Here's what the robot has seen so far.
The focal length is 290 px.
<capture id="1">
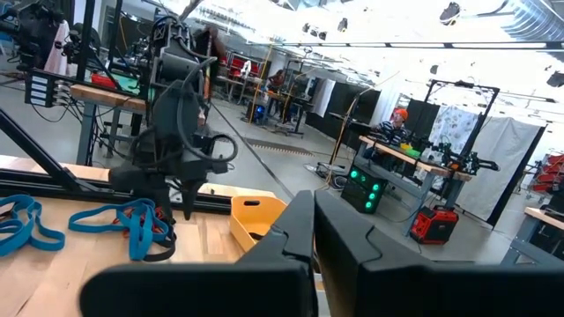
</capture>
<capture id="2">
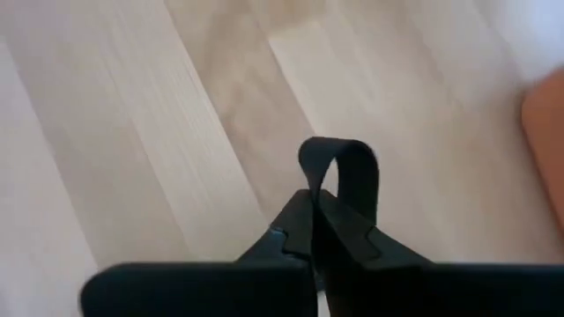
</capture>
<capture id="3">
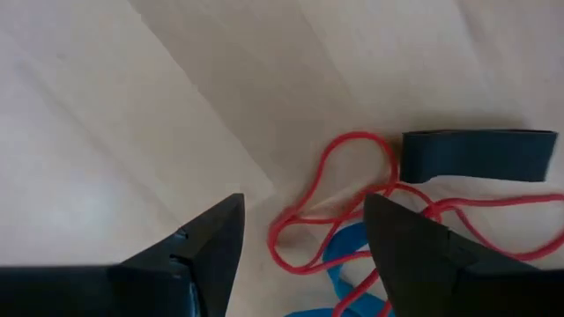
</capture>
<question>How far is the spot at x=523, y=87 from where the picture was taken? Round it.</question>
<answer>11 centimeters</answer>
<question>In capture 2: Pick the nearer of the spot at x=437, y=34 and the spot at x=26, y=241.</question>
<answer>the spot at x=26, y=241</answer>
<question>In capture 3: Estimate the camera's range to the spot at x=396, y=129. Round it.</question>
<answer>12 centimeters</answer>
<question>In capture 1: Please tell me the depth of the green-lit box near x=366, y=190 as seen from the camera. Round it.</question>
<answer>350 centimeters</answer>
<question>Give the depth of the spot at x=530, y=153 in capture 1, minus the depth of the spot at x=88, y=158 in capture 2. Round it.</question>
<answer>376 centimeters</answer>
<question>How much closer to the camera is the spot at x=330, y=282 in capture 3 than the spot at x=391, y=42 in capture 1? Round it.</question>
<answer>481 centimeters</answer>
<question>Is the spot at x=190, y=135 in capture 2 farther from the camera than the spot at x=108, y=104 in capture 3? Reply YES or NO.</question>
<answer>YES</answer>
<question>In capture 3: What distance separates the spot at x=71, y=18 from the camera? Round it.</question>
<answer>10 centimeters</answer>
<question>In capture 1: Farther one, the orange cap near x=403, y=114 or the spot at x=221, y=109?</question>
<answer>the spot at x=221, y=109</answer>
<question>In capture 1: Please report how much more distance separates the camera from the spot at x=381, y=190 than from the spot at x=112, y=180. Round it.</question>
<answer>307 centimeters</answer>
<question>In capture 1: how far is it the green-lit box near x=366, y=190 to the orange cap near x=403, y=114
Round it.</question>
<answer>114 centimeters</answer>
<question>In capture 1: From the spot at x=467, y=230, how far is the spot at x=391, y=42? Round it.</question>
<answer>324 centimeters</answer>
